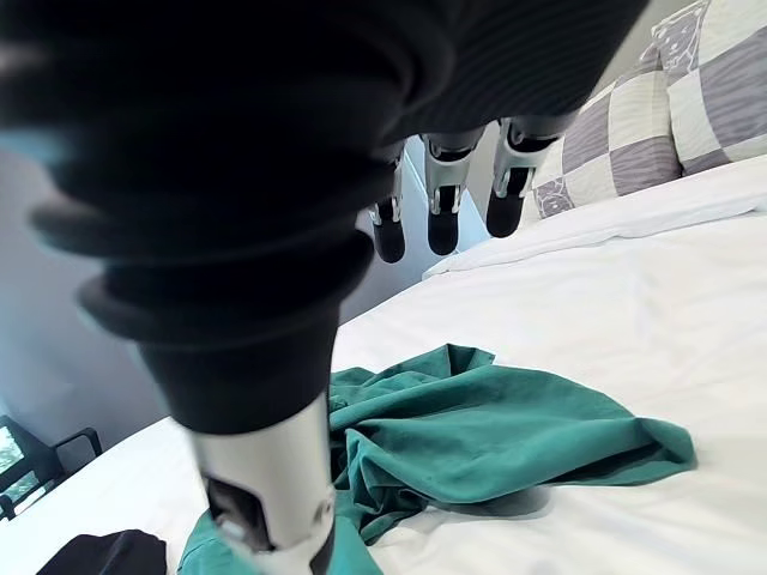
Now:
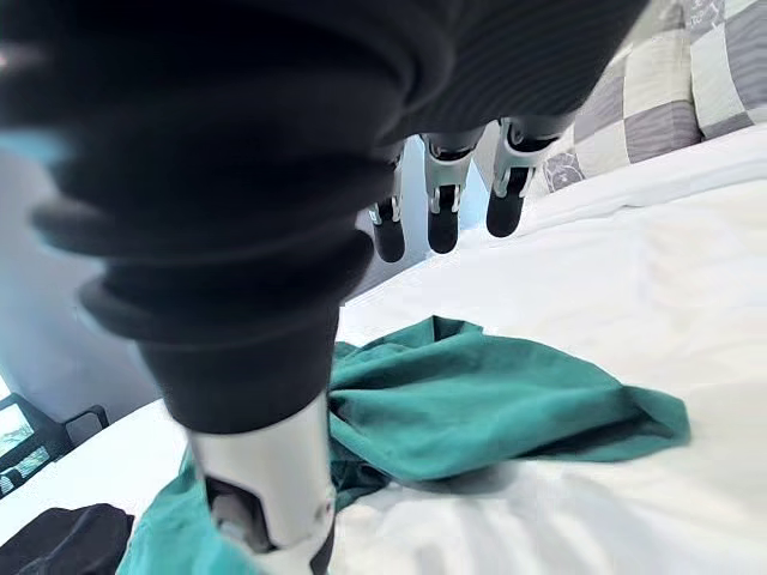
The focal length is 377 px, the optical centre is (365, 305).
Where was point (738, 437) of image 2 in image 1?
[736, 462]
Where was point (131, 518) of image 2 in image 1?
[163, 543]
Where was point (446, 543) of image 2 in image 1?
[492, 560]
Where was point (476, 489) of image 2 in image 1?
[512, 511]
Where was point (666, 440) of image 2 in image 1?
[677, 465]
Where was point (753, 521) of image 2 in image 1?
[752, 533]
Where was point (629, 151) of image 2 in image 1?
[616, 182]
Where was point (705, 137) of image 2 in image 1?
[685, 170]
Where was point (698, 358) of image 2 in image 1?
[696, 390]
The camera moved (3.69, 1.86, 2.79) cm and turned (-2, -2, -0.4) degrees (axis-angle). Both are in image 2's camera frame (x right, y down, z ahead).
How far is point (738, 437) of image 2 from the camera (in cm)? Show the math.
Match in image 1: (736, 462)
Lens distortion: small
With the camera's turn undone = (736, 462) rotated by (2, 2, 0.4) degrees = (756, 455)
Parallax in x = 756 - 738 = 18 px
Pixels from centre = 756 - 365 = 391 px
Depth = (focal length * move right - pixels from centre * move ahead) / parallax = (377 * 3.69 - 391 * 2.79) / 18 = (1391.13 - 1090.89) / 18 = 300.24 / 18 = 16.7 cm
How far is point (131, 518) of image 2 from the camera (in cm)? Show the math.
Match in image 1: (163, 543)
Lens distortion: small
With the camera's turn undone = (163, 543) rotated by (2, 2, 0.4) degrees = (182, 520)
Parallax in x = 182 - 131 = 51 px
Pixels from centre = 182 - 365 = -183 px
Depth = (focal length * move right - pixels from centre * move ahead) / parallax = (377 * 3.69 - (-183) * 2.79) / 51 = (1391.13 - (-510.57)) / 51 = 1901.7 / 51 = 37.3 cm
